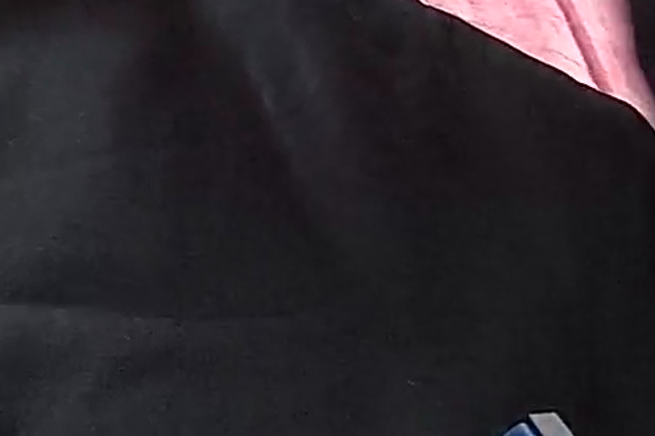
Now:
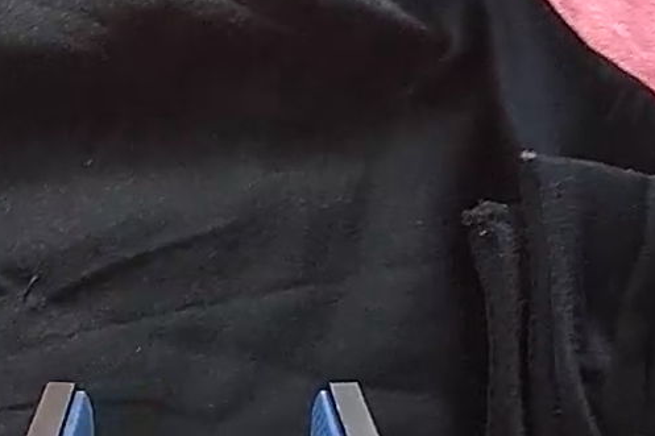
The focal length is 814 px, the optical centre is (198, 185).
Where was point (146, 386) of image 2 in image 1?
out of view
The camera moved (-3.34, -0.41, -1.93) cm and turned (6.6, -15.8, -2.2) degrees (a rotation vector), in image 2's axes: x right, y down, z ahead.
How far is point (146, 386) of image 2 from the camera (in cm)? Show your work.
In image 1: out of view, so can't triangulate
Depth ≈ 17.7 cm
